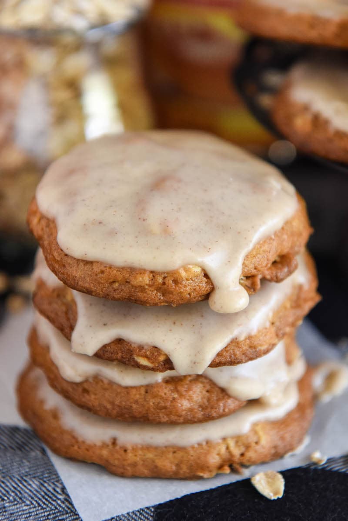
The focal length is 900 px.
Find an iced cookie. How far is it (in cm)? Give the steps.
Position in the image: (167, 440)
Edge pixels: (25, 419), (301, 439)
Span in the image = √((301 - 25)² + (439 - 419)²) = 277 px
True span ≈ 7.3 cm
Depth = focal length × true span / span in the image = 900 × 7.3 / 277 = 23.7 cm
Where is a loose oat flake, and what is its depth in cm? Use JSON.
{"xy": [269, 484], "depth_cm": 23.5}
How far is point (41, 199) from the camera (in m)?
0.235
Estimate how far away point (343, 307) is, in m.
0.316
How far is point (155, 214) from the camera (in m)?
0.220
